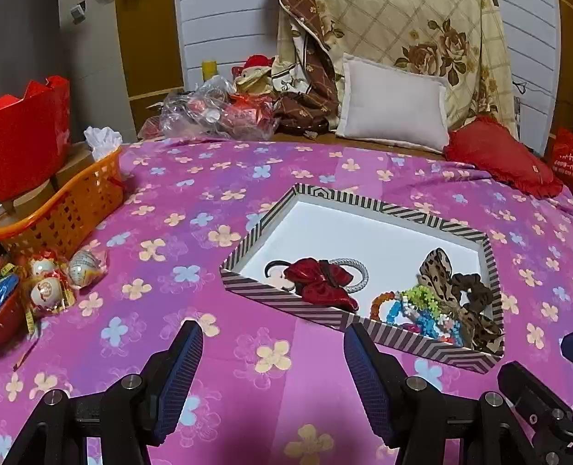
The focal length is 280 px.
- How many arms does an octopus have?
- Eight arms
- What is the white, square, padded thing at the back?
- Cushion
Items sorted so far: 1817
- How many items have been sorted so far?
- 1817 items
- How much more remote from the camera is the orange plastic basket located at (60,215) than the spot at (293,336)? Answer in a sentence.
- The orange plastic basket located at (60,215) is 7.1 cm farther back.
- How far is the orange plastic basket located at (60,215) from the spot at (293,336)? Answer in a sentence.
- They're about 40.5 cm apart.
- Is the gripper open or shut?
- The gripper is open, with its two black fingers apart.
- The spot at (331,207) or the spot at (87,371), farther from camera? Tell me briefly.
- Farther: the spot at (331,207)
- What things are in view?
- There is a white box with a striped rim holding hair ties and beads, an orange basket, cushions, a plastic bag, a curtain and a flowery purple cloth.
